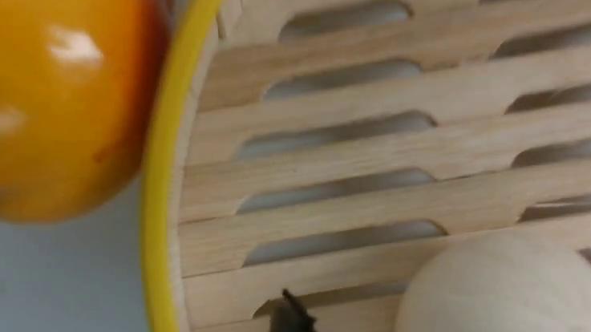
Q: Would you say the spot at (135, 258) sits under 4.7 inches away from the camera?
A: no
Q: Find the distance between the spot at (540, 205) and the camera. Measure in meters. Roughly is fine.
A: The camera is 0.20 meters from the spot at (540, 205).
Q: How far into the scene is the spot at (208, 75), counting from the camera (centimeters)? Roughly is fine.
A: The camera is 19 centimeters from the spot at (208, 75).
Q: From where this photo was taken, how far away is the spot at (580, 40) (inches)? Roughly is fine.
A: Roughly 8 inches.
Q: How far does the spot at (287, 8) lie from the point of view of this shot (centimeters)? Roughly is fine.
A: Roughly 19 centimeters from the viewpoint.
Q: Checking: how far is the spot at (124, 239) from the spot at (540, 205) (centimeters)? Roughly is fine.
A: It's about 12 centimeters.
